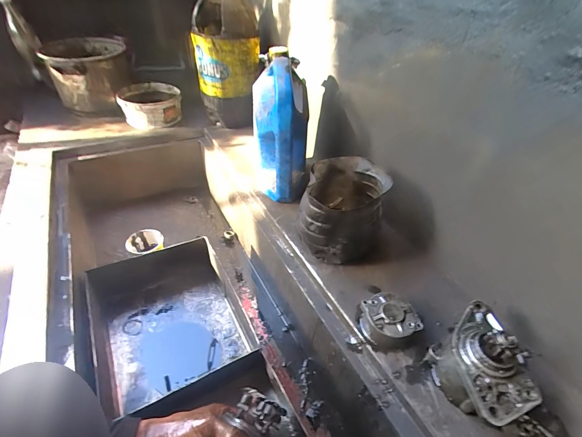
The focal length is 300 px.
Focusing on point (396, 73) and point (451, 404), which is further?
point (396, 73)

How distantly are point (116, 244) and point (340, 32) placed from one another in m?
0.810

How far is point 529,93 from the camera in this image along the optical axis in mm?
390

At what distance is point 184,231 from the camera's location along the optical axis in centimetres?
93.8

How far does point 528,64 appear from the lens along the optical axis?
1.257 feet

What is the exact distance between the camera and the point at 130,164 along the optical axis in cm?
99.0

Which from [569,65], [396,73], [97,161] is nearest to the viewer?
[569,65]

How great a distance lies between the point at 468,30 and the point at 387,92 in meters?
0.188

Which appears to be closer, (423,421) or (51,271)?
(423,421)

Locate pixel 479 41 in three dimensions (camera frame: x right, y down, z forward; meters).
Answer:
(0.270, -0.254, 0.429)

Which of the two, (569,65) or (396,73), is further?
(396,73)

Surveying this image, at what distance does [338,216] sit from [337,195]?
6.50 inches

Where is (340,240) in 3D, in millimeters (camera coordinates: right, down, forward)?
(91, 40, 552)

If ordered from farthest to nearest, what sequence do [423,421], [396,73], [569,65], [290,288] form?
[290,288] > [396,73] > [423,421] > [569,65]

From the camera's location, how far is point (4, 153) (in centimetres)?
114.3

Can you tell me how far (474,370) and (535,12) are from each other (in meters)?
0.448

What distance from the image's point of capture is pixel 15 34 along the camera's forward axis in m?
1.088

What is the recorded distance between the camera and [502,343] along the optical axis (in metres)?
0.367

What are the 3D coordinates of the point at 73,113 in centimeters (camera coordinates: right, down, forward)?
(-74.7, -36.1, 102.4)

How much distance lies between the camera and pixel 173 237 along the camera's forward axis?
2.994 ft

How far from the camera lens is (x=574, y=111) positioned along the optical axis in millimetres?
360

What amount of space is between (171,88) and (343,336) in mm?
1012

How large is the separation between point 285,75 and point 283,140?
120 millimetres
